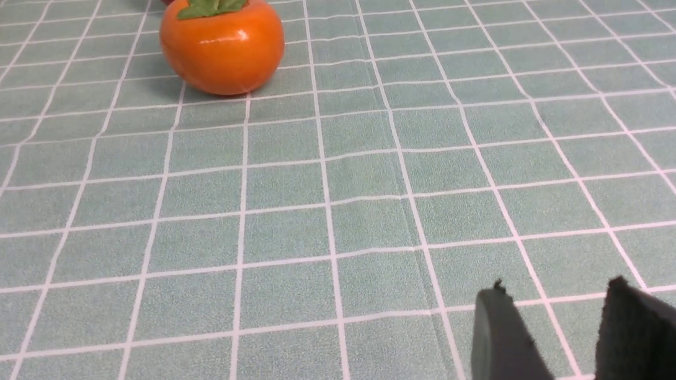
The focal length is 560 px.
- depth at point (433, 23): 47.5 cm
- depth of point (512, 198): 31.1 cm
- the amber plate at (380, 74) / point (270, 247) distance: not visible
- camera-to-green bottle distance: not visible
